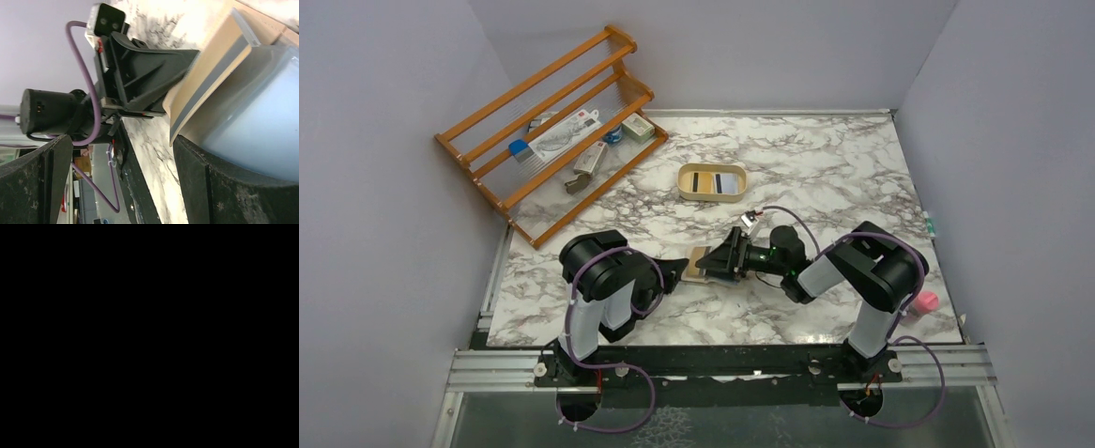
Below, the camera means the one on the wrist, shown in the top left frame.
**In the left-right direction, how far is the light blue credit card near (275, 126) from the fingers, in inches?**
3.5 in right

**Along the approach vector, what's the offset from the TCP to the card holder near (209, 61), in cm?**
2.9 cm

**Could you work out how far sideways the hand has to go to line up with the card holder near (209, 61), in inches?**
2.3 in right

